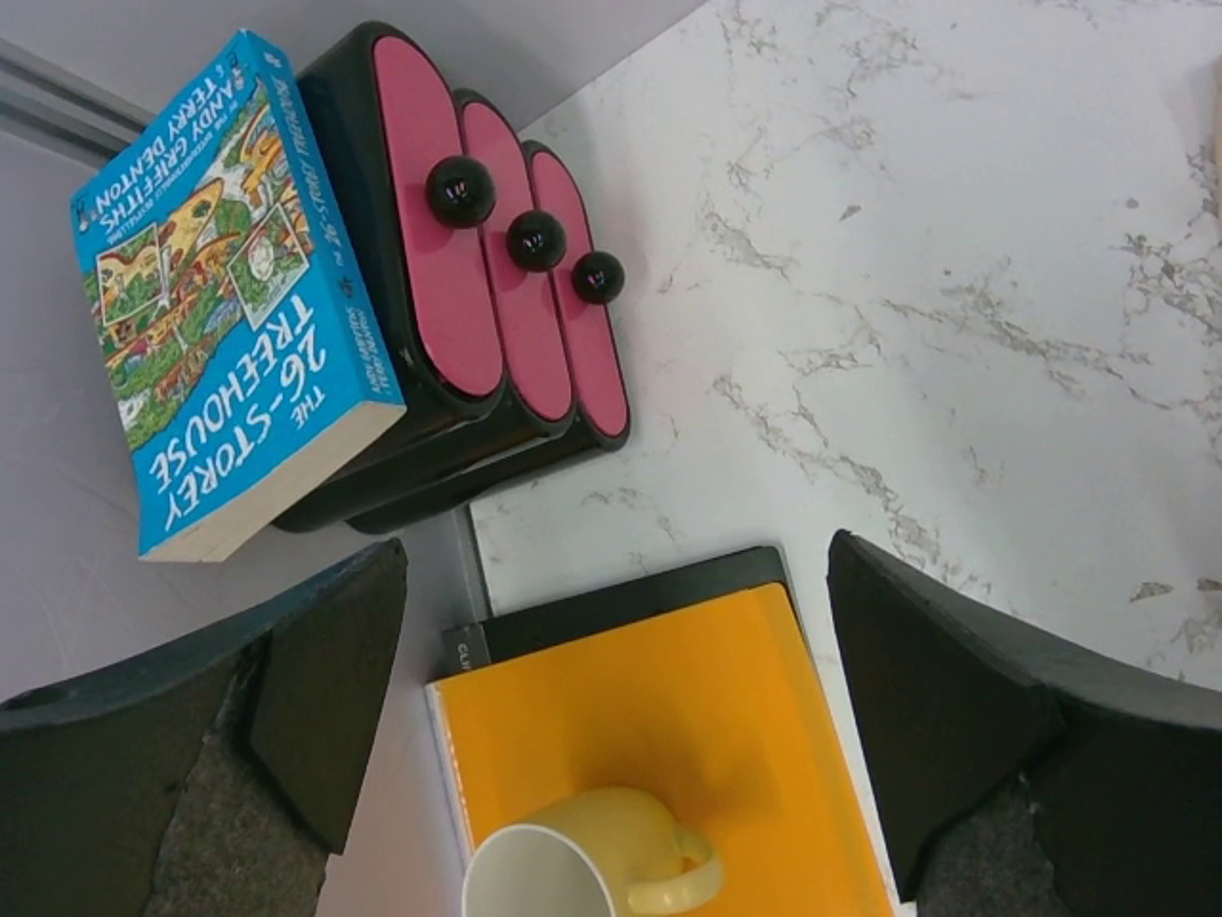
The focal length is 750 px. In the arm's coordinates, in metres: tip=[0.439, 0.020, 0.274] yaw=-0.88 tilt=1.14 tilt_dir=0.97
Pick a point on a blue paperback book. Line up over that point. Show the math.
Blue paperback book: pixel (243, 352)
Where the gripper would land: (887, 580)
Offset right in the image ≈ -0.197 m
Offset up in the image ≈ 0.088 m
Image right, in the arm's axes = (cos(yaw), sin(yaw)) = (cos(-0.88), sin(-0.88)) = (0.637, -0.771)
Image up, in the arm's axes = (-sin(yaw), cos(yaw)) = (0.771, 0.637)
Move = offset right × image right + offset up × image up = -0.197 × (0.637, -0.771) + 0.088 × (0.771, 0.637) = (-0.058, 0.208) m
Goal = tip + move = (0.439, 0.020) + (-0.058, 0.208) = (0.381, 0.228) m
Length of the move = √((-0.058)² + 0.208²) = 0.216 m
Lined up to begin with (within 0.02 m)? 0.216 ≥ 0.02, so no
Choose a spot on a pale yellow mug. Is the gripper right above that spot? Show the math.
Pale yellow mug: pixel (604, 851)
Where the gripper would land: (887, 580)
Offset right in the image ≈ -0.108 m
Offset up in the image ≈ -0.117 m
Image right, in the arm's axes = (cos(yaw), sin(yaw)) = (cos(-0.88), sin(-0.88)) = (0.637, -0.771)
Image up, in the arm's axes = (-sin(yaw), cos(yaw)) = (0.771, 0.637)
Move = offset right × image right + offset up × image up = -0.108 × (0.637, -0.771) + (-0.117) × (0.771, 0.637) = (-0.159, 0.009) m
Goal = tip + move = (0.439, 0.020) + (-0.159, 0.009) = (0.280, 0.029) m
Length of the move = √((-0.159)² + 0.009²) = 0.159 m
Lined up (within 0.02 m)? 0.159 ≥ 0.02, so no
